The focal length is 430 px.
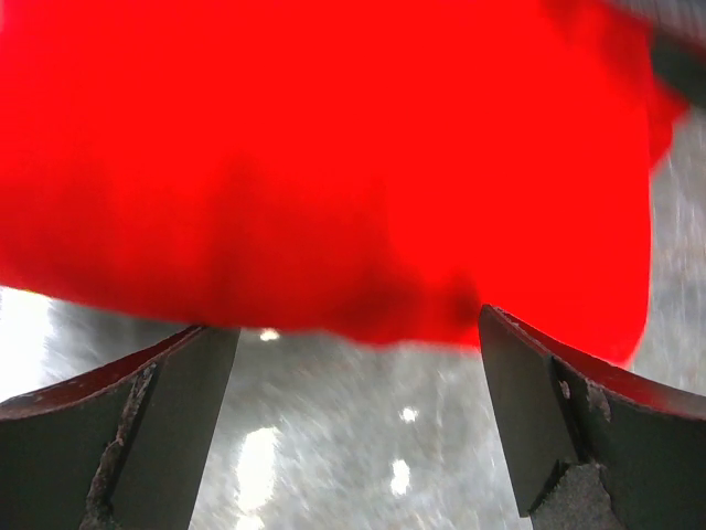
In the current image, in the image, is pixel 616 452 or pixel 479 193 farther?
pixel 479 193

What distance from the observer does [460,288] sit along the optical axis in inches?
6.63

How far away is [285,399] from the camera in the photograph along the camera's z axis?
0.533ft

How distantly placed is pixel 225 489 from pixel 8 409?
0.10 meters

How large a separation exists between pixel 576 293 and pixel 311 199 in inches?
5.17

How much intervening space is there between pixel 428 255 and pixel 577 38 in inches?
4.99

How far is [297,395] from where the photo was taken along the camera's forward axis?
16.5 centimetres

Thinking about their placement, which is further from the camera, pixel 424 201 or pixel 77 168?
pixel 424 201

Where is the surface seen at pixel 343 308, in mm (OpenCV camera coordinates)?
(-5, 15, 152)

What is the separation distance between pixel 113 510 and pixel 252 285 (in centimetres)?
7.2

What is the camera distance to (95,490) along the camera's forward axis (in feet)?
0.24

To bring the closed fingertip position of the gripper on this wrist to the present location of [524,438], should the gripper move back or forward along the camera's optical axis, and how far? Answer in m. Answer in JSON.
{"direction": "back", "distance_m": 0.040}

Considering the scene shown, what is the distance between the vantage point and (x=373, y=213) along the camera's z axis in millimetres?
151

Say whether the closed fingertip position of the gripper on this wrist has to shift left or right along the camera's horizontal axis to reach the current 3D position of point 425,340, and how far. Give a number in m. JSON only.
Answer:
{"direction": "right", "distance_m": 0.029}

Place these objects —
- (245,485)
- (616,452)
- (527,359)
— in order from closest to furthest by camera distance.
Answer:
(616,452) → (527,359) → (245,485)

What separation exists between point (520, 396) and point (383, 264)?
0.06 metres

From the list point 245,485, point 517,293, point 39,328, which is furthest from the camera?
point 517,293

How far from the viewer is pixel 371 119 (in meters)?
0.15

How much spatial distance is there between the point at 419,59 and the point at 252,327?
114mm

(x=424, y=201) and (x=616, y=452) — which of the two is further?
(x=424, y=201)

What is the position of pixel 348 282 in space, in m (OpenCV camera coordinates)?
(-0.004, 0.005, 0.149)

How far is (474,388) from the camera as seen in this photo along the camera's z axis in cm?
20.1

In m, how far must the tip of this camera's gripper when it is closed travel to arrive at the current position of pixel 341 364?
0.03

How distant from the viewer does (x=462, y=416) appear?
198 millimetres

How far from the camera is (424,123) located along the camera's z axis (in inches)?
6.30

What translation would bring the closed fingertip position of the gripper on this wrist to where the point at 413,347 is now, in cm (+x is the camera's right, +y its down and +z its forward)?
(2.5, 1.6, 3.7)

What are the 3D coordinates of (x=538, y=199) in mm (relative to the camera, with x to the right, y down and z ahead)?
(77, -29, 184)
